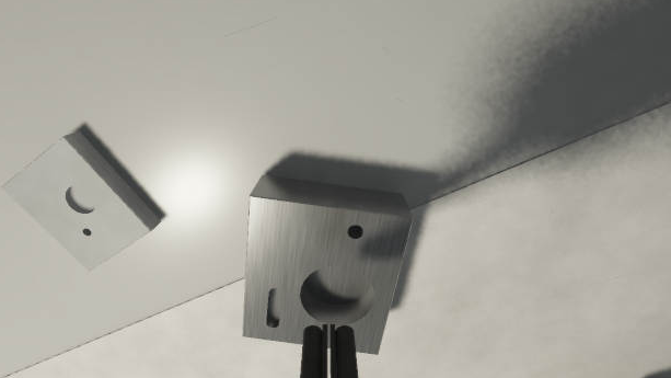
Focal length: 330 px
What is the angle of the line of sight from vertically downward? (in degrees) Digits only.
23
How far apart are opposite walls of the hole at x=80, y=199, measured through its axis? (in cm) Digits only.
1.7
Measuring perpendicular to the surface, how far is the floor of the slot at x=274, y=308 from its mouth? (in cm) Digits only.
0.5
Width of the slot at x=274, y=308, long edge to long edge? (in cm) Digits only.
0.7
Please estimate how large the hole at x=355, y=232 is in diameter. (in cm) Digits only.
0.8
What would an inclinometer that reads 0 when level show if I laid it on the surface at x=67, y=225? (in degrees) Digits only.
0
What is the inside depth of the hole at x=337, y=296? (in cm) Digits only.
1.5
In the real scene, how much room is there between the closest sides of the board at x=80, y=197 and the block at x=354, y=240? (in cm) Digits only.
5.8
